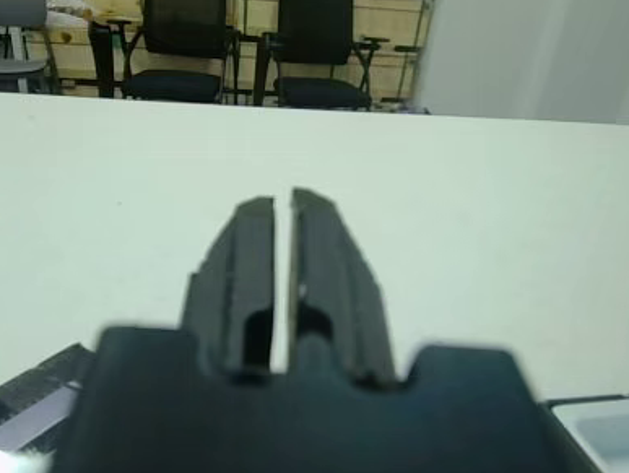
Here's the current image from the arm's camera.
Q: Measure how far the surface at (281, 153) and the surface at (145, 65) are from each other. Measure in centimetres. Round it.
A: 215
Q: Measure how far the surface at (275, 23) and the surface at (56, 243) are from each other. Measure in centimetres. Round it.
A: 230
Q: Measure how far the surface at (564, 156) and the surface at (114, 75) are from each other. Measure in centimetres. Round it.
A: 213
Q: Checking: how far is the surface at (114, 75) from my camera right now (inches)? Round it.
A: 86
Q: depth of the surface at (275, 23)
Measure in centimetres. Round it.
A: 234
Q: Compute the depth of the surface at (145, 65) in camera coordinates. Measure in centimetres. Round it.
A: 233
